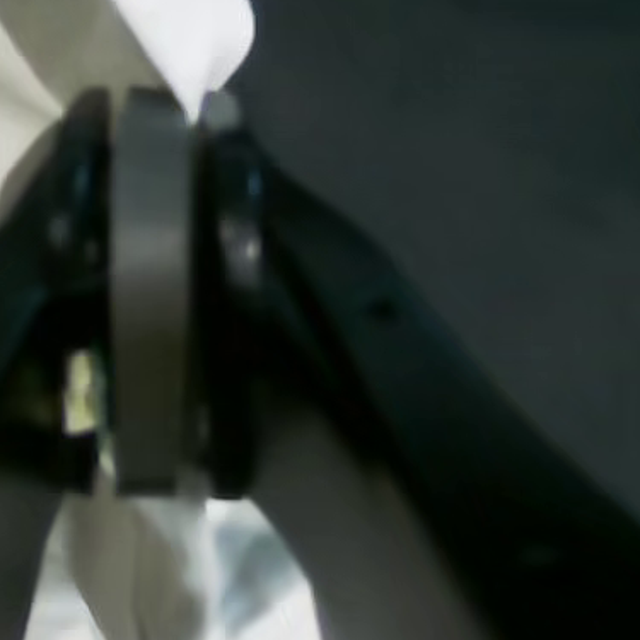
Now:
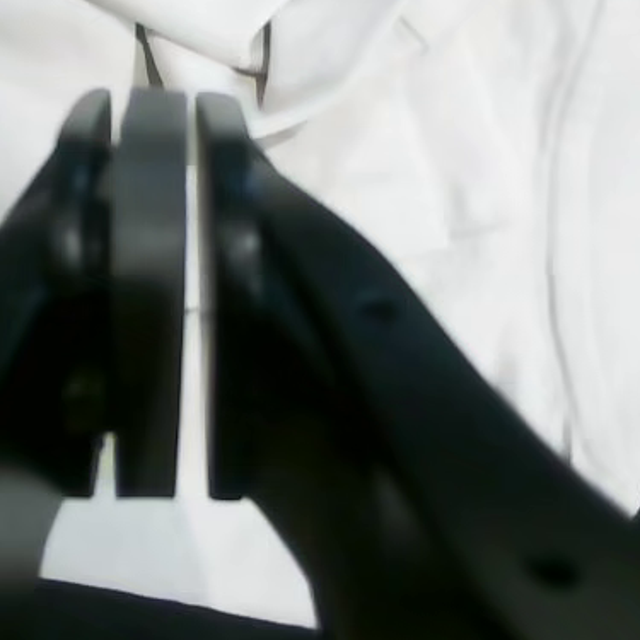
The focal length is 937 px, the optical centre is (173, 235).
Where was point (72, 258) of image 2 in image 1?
on the gripper
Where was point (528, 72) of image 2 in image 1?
out of view
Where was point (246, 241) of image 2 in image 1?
on the gripper
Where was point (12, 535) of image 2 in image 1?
on the gripper
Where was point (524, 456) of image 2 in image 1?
on the gripper
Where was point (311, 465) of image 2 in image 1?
on the gripper
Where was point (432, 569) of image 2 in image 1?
on the gripper
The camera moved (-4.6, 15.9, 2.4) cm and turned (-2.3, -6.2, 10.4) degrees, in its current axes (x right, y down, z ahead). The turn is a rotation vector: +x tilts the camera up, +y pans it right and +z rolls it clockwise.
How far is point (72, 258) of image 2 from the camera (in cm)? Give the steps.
In image 1: it moves with the camera, so can't triangulate
Depth by eye: about 8.9 cm
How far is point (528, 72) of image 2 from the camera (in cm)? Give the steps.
In image 1: out of view, so can't triangulate
Depth by eye: about 20.6 cm
